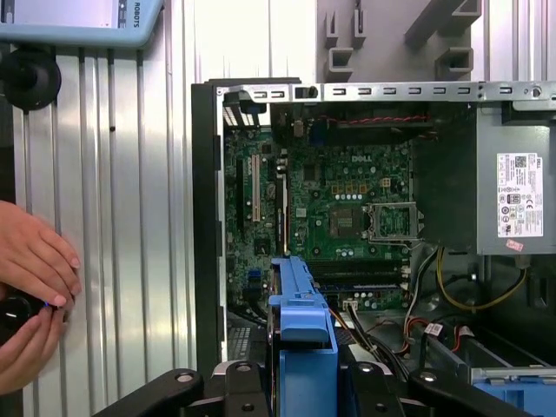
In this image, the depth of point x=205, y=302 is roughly 30.2 cm.
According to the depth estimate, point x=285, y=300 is 15.8 cm from the camera.
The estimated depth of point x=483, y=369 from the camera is 31.6 cm.
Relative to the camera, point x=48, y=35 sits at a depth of 43.7 cm.
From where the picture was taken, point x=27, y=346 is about 42.1 cm away.
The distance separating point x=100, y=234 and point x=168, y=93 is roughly 21.8 cm.
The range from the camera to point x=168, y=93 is 47.3 cm.
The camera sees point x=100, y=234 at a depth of 47.7 cm.
